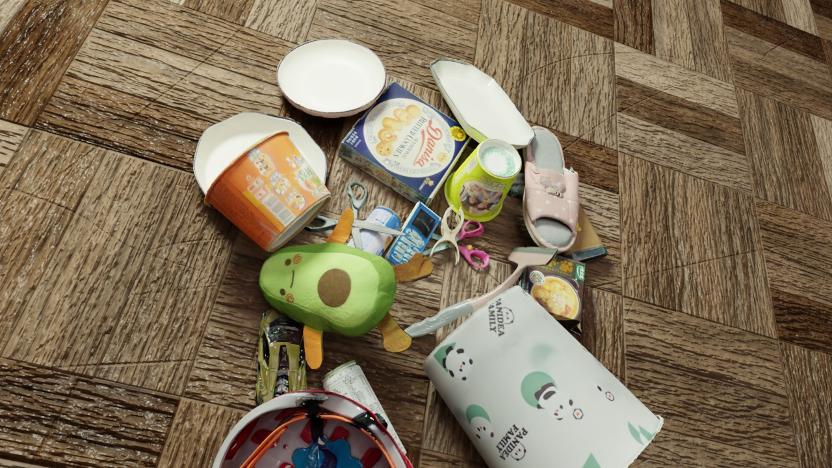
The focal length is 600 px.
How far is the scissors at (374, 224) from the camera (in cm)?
92.9
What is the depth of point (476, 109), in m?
1.092
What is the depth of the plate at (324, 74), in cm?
105.7
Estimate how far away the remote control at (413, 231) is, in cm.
97.4
